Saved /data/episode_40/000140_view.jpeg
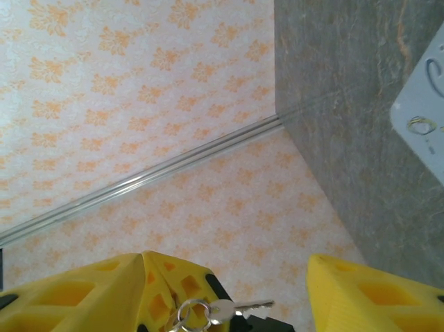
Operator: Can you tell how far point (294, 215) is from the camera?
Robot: ~28.5 inches
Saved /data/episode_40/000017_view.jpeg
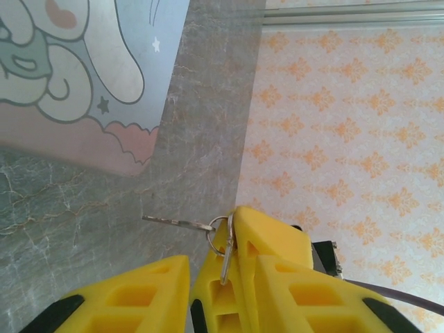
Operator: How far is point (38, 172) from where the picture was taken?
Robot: ~6.1 inches
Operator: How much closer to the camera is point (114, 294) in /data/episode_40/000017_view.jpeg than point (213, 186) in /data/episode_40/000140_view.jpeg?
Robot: 28.8 inches
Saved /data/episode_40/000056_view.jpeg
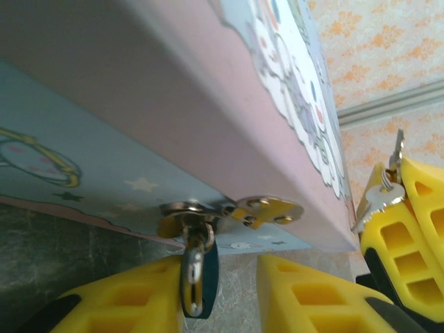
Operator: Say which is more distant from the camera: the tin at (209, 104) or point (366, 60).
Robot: point (366, 60)
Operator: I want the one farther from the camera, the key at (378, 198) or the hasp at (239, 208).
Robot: the key
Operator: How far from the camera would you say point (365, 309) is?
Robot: ~2.3 inches
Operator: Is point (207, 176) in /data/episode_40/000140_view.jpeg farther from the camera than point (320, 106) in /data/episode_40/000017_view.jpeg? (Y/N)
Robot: Y
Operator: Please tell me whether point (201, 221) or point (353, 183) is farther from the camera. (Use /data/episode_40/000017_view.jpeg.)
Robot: point (353, 183)
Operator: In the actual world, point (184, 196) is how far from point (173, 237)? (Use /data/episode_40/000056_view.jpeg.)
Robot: ~1.1 inches
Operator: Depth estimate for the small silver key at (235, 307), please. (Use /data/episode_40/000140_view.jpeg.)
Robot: ~5.6 inches
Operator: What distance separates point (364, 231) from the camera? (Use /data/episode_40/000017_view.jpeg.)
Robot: ~22.8 inches
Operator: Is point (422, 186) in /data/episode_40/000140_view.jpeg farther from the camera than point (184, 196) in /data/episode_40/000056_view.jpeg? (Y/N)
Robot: Y
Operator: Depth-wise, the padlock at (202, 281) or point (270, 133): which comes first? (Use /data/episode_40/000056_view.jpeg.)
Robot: point (270, 133)
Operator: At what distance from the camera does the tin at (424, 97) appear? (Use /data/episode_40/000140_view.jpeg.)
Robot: ~6.2 inches
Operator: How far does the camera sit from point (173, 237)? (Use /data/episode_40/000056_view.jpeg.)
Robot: ~3.4 inches
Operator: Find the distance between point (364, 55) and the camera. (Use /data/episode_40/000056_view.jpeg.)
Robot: ~21.7 inches
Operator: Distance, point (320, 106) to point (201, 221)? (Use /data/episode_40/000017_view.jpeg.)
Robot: ~16.2 inches
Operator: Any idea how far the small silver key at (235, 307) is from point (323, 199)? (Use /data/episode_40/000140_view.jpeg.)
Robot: ~24.9 inches
